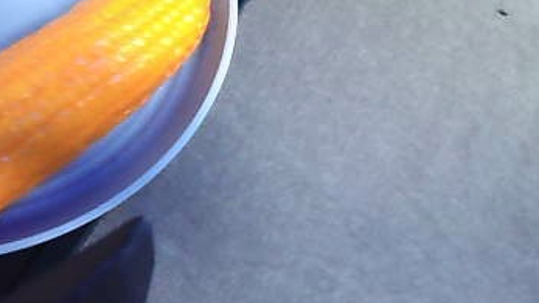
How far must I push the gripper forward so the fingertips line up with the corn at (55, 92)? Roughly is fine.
121 mm
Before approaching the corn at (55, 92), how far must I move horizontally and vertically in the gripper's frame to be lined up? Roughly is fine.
105 mm left and 24 mm down
